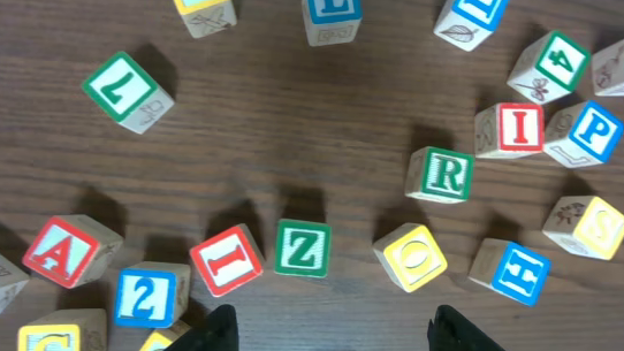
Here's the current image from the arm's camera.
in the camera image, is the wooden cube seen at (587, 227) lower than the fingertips no
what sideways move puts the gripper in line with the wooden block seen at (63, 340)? 138 millimetres left
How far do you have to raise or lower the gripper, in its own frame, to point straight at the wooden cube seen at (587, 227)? 46 millimetres down
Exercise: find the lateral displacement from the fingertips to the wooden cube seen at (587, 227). 159 millimetres right
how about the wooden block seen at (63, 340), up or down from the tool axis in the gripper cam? down
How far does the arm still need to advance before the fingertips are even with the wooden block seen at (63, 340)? 68 millimetres
